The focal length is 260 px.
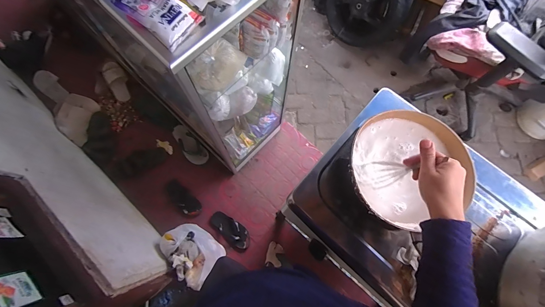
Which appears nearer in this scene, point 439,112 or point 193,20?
point 193,20

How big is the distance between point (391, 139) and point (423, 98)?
1.209m

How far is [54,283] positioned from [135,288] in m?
0.220

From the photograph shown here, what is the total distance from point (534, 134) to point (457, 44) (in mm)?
842

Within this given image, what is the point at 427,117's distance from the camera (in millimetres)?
537

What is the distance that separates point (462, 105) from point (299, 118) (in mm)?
940

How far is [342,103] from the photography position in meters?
1.554

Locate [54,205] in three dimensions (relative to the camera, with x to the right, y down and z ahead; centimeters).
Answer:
(-66.6, 16.0, 79.2)

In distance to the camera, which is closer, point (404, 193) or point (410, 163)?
point (410, 163)

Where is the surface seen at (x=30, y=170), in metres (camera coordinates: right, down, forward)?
(-0.767, 0.055, 0.824)

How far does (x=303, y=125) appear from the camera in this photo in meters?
1.522

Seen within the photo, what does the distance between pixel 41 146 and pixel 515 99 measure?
7.437ft

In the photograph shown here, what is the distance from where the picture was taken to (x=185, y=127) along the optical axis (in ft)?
4.539

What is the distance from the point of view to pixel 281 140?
1.402 metres

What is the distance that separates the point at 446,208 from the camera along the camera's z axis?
36.0 cm

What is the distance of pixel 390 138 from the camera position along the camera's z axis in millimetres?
548

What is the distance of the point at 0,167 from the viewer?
73.2 centimetres

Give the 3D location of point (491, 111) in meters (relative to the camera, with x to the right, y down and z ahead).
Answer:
(1.262, -0.241, 1.493)

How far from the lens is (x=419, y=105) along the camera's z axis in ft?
4.978

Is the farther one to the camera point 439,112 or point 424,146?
point 439,112

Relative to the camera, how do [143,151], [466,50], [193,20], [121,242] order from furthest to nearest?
[143,151] → [466,50] → [121,242] → [193,20]

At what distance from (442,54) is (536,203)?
2.556ft

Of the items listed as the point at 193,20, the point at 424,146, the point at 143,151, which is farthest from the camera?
the point at 143,151
